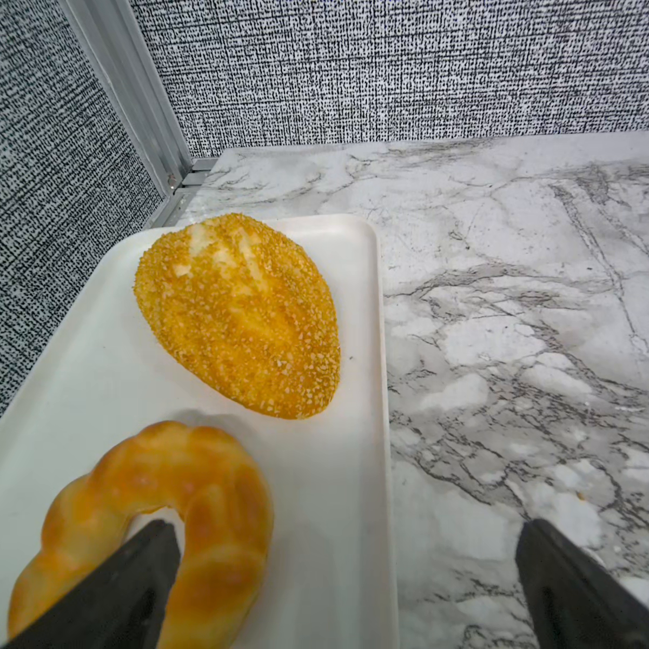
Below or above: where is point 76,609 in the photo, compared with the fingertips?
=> Below.
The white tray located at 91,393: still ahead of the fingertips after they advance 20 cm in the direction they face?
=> No.
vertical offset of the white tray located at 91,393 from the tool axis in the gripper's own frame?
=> 4.3 cm down.
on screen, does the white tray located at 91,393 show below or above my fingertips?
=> Above.
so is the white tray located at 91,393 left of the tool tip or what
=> Yes.
